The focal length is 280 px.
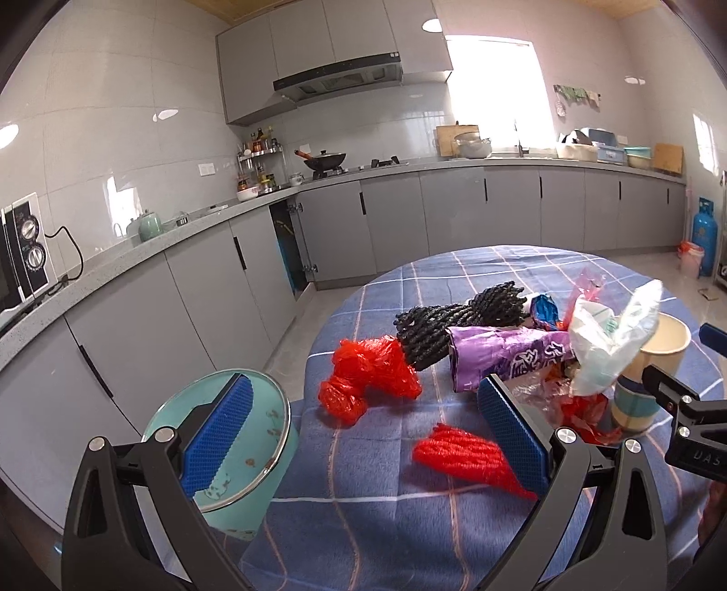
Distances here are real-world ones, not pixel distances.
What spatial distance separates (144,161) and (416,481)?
66.91 inches

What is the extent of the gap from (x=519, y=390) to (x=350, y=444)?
134 mm

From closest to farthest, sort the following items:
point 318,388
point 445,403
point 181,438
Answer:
point 181,438 < point 445,403 < point 318,388

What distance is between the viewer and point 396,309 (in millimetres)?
392

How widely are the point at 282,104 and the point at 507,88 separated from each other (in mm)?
1869

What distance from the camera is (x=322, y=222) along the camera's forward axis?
5.931 feet

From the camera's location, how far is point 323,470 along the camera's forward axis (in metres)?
0.18

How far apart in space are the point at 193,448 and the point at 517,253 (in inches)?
22.78

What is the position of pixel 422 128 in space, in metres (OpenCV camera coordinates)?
(0.469, -1.366, 1.925)

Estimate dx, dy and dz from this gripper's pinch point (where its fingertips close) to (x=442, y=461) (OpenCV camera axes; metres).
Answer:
(0.049, 0.067, 0.019)

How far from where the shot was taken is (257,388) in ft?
1.11

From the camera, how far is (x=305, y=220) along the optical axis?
5.932ft

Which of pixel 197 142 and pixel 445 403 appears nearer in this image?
pixel 445 403

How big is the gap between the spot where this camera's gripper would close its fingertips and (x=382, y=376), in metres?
0.10

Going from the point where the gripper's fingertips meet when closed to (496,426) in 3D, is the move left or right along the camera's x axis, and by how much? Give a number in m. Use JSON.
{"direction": "right", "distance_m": 0.049}

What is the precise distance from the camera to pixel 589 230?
5.253 feet

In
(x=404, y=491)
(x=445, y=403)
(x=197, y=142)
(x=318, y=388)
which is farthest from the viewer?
(x=197, y=142)

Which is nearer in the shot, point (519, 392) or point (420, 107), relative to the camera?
point (519, 392)

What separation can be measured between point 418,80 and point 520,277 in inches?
81.16

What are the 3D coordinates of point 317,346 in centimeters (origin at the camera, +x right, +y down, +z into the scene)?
(-5.9, 5.9, 34.8)

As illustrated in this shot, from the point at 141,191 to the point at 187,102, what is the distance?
0.79 metres

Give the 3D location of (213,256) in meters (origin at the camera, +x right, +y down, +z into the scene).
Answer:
(-0.544, -0.153, 0.901)

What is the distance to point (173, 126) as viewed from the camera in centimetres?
117.5

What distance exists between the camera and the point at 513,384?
0.17m

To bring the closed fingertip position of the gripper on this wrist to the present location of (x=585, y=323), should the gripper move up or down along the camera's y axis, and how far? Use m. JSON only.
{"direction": "up", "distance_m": 0.022}

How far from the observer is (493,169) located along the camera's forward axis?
1.52m

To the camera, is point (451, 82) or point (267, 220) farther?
point (451, 82)
